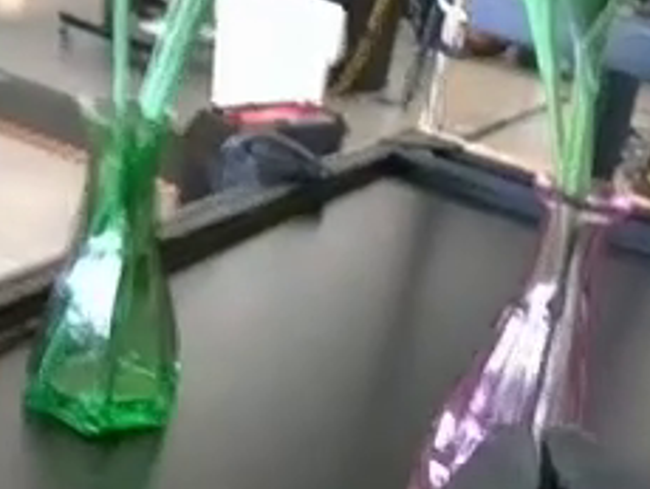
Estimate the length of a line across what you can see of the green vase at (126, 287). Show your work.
True size ≈ 12.7 cm
Edges: (89, 436), (166, 132)
Size in the image = √((166 - 89)² + (436 - 132)²) = 314 px
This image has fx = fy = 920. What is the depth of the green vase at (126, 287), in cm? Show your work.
Distance from the camera = focal length · true size / size in the image = 920 · 12.7 / 314 = 37.2 cm
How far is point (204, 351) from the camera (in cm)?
45.0
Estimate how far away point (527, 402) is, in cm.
32.7
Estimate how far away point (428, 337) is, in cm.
52.1
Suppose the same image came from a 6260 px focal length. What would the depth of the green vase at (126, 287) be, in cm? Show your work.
Distance from the camera = focal length · true size / size in the image = 6260 · 12.7 / 314 = 253.2 cm
